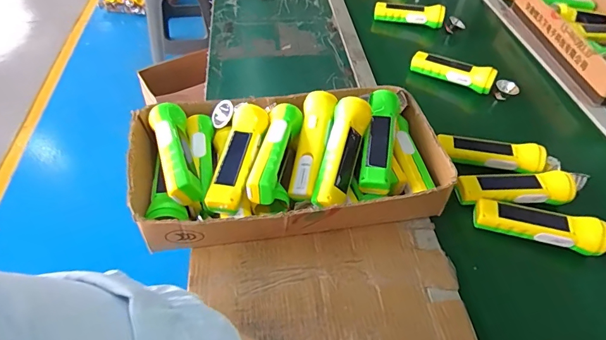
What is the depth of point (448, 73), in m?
0.76
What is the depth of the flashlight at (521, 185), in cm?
58.8
